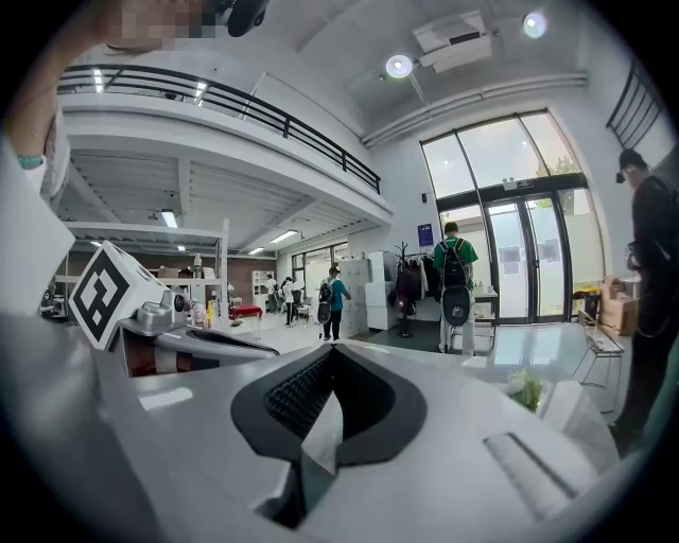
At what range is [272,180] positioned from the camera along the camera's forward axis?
69.71 inches

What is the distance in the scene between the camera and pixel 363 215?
3085 millimetres

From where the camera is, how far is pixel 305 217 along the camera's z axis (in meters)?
3.672

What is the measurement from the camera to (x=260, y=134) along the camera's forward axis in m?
1.351

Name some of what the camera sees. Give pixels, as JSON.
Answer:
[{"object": "flower", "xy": [525, 389]}]

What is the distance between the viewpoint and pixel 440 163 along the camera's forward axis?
2968 millimetres

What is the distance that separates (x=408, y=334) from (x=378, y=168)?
4058 mm

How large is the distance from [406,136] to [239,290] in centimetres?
723.1

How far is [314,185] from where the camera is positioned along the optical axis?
2.004 meters

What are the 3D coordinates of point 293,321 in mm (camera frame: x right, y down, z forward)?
(-1366, 1768, 4815)

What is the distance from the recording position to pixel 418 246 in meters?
3.160

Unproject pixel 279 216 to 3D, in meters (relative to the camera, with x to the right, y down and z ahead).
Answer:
(-1.266, -1.091, 3.368)

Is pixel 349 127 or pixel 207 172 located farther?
pixel 349 127

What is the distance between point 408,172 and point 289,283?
4.323 m

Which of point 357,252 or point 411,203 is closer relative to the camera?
point 411,203

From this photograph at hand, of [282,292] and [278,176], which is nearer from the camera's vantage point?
[278,176]

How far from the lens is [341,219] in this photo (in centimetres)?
393.9

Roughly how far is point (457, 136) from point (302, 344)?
5834 millimetres
